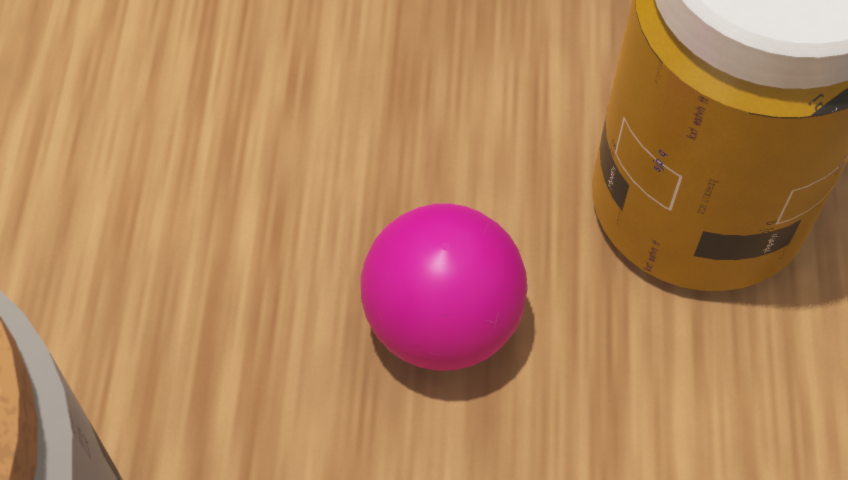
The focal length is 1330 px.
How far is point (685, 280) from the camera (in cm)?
35.6
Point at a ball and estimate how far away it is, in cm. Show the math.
Position in the image: (443, 287)
Opposite edges: (384, 228), (502, 345)
Apparent span = √((502 - 384)² + (345 - 228)²) = 166 px
Physical span ≈ 4.1 cm
Depth = focal length × physical span / apparent span = 1330 × 4.1 / 166 = 32.8 cm
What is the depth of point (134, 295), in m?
0.36
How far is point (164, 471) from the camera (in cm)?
33.9
